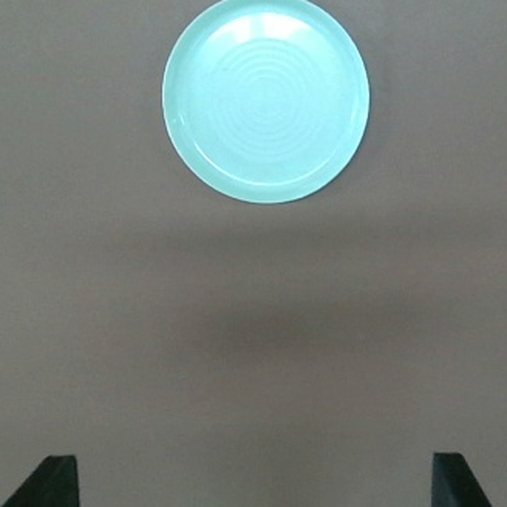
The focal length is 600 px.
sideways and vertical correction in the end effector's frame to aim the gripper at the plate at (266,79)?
It's 1.5 cm left and 17.5 cm up.
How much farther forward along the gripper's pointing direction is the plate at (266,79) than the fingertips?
Something like 39.6 cm.
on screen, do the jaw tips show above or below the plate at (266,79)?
In the photo, the jaw tips are below the plate at (266,79).
